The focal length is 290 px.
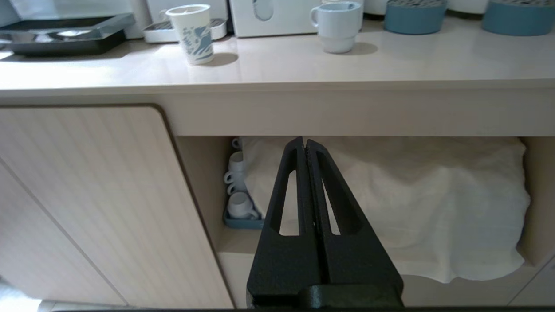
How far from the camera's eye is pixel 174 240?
0.75 meters

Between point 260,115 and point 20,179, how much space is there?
0.61m

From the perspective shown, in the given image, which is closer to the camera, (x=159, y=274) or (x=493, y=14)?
(x=493, y=14)

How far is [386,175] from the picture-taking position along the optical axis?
704mm

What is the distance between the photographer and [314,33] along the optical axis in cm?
64.8

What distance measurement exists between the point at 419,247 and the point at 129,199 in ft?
2.35

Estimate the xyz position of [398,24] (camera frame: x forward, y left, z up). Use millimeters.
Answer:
(606, -254, 276)

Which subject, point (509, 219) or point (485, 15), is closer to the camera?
point (485, 15)

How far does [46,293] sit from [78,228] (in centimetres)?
59.3

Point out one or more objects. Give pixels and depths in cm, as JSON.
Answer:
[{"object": "blue tray", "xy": [239, 221], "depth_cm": 84.2}, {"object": "white cloth", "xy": [395, 205], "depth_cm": 71.9}]

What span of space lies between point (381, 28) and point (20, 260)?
4.229ft

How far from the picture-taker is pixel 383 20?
2.309 ft

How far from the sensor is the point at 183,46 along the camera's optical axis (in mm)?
526

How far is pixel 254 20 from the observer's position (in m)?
0.63

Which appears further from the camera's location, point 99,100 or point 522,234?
point 522,234

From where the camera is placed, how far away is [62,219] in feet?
2.48

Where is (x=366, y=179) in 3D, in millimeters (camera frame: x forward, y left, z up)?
(713, -219, -57)

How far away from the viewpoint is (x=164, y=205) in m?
0.66
